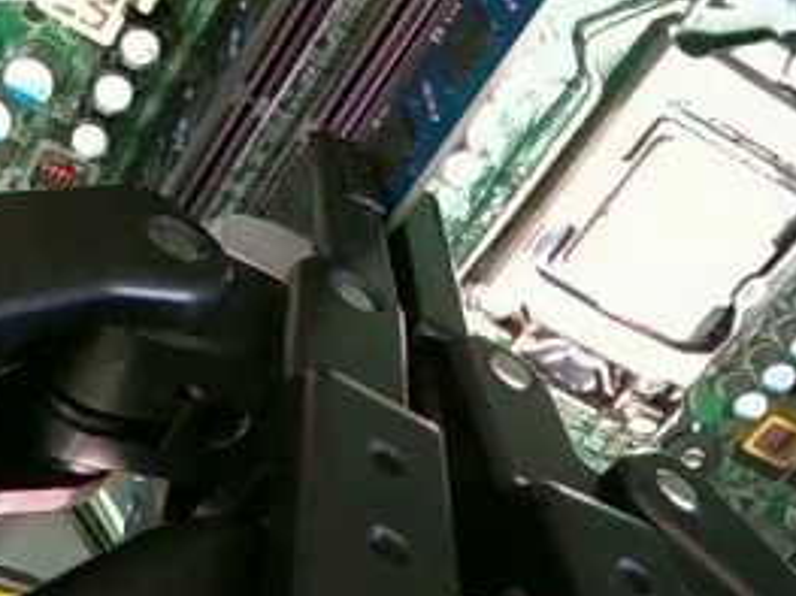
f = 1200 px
Does a 10 cm opening suffice to grasp the processor socket across its width?
Yes.

